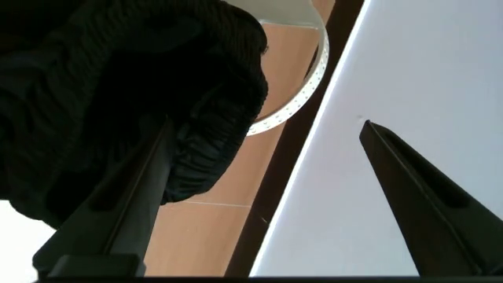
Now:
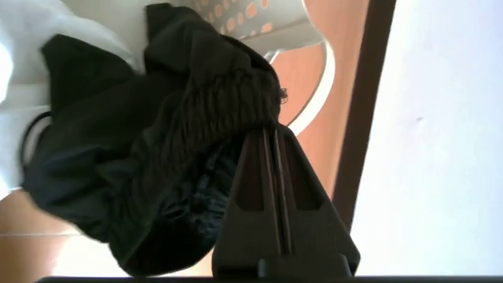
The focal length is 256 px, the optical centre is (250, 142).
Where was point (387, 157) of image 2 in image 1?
[327, 138]
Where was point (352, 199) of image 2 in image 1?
[287, 171]
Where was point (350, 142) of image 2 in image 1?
[296, 117]
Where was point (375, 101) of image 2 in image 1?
[327, 81]
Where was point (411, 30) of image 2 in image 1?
[376, 20]
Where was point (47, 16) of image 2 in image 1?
out of view
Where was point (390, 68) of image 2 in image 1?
[348, 53]
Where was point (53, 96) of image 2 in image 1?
out of view
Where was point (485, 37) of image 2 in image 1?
[435, 46]
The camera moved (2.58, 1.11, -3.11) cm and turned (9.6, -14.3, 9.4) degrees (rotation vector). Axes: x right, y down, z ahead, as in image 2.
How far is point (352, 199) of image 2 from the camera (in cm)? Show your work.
In image 1: (287, 171)
Lens distortion: small
With the camera's turn undone = (287, 171) rotated by (-9.6, 14.3, -9.4) degrees = (367, 207)
Shift in x = 367 - 352 = 15 px
Pixels from centre = 367 - 250 = 117 px
Depth = (focal length * move right - pixels from centre * move ahead) / shift = (256 * 2.58 - 117 * (-3.11)) / 15 = (660.48 - (-363.87)) / 15 = 1024.35 / 15 = 68.3 cm
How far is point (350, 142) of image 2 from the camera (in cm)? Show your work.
In image 1: (296, 117)
Lens distortion: small
With the camera's turn undone = (296, 117) rotated by (-9.6, 14.3, -9.4) degrees = (364, 147)
Shift in x = 364 - 350 = 14 px
Pixels from centre = 364 - 250 = 114 px
Depth = (focal length * move right - pixels from centre * move ahead) / shift = (256 * 2.58 - 114 * (-3.11)) / 14 = (660.48 - (-354.54)) / 14 = 1015.02 / 14 = 72.5 cm
